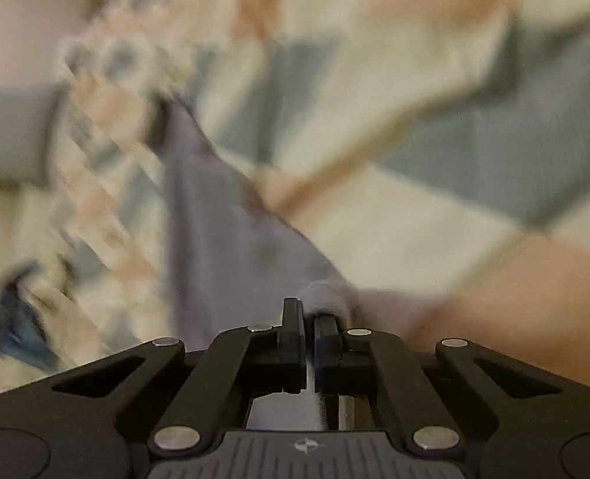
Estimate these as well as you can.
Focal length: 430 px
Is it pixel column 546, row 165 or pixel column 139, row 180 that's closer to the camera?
pixel column 546, row 165
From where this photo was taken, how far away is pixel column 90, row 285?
86.8 centimeters
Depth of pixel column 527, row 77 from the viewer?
18.4 centimeters
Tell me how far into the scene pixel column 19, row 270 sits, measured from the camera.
112.5 centimeters
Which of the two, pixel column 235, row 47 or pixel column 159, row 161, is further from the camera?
pixel column 159, row 161
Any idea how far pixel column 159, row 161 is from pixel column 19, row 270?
81.1 centimeters
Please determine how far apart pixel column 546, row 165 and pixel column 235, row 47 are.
38.2 centimeters
